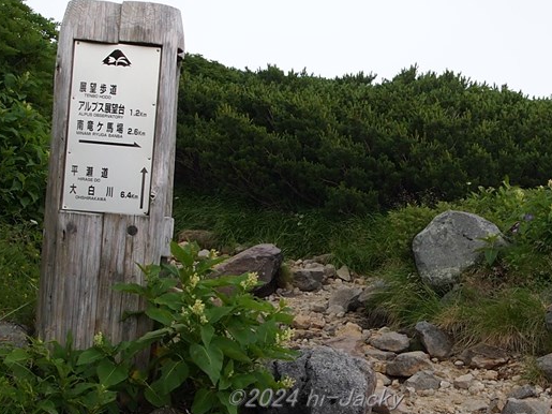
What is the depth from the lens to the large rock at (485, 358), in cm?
700.4
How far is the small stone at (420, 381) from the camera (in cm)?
656.2
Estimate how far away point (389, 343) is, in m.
7.316
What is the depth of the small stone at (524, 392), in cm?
630.9
